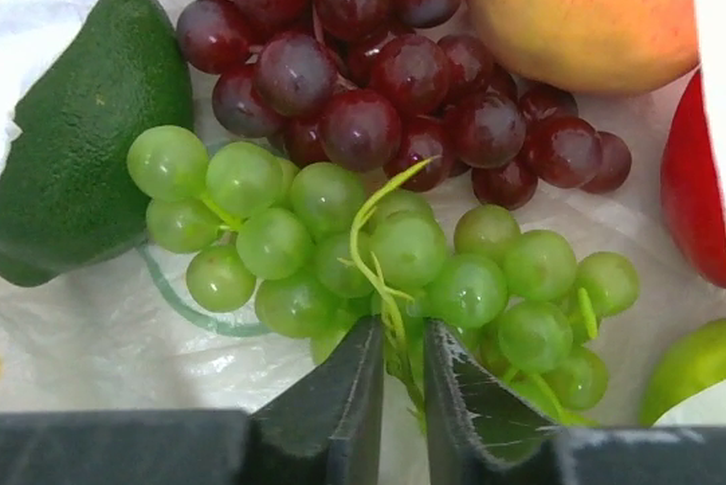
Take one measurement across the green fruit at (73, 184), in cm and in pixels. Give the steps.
Physical size ≈ 8.9 cm
Edge pixels: (27, 285), (158, 3)
Size in pixels = √((158 - 27)² + (285 - 3)²) = 311 px
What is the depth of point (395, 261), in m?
0.14
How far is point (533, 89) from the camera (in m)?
0.18
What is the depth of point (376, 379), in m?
0.10
